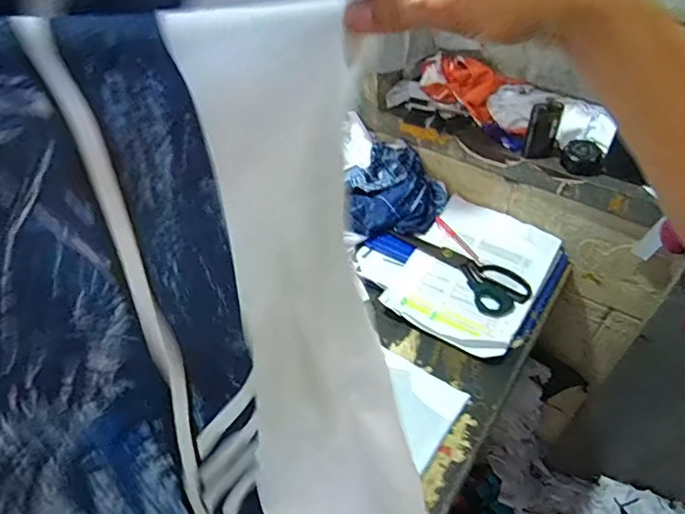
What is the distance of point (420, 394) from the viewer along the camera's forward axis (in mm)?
728

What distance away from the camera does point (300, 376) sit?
1.242 feet

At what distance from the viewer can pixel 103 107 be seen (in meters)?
0.229

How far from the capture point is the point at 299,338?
1.203ft

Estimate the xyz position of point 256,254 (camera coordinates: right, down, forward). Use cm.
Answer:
(-5.1, -0.1, 30.6)

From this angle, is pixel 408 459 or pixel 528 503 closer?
pixel 408 459

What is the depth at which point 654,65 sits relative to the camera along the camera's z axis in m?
0.263

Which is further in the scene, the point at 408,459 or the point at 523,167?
the point at 523,167

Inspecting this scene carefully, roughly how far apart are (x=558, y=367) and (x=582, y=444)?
20.7 cm

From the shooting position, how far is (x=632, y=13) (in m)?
0.253

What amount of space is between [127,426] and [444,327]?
582mm

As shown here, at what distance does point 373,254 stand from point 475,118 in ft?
0.957

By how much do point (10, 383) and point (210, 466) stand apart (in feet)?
0.540

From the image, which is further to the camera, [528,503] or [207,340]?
[528,503]

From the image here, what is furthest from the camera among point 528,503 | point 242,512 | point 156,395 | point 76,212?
point 528,503

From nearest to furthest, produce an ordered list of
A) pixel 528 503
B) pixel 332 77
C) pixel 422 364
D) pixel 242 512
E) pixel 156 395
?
1. pixel 156 395
2. pixel 332 77
3. pixel 242 512
4. pixel 422 364
5. pixel 528 503

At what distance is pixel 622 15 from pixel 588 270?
71.1cm

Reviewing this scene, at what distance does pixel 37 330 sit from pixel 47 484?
0.266 ft

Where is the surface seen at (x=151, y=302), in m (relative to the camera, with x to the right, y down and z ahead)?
(-0.097, 0.024, 0.260)

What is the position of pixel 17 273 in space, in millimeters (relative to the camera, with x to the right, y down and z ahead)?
(-134, 8, 215)

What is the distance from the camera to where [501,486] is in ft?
4.138

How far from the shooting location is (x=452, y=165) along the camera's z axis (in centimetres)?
89.9

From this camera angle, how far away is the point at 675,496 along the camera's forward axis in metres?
1.040
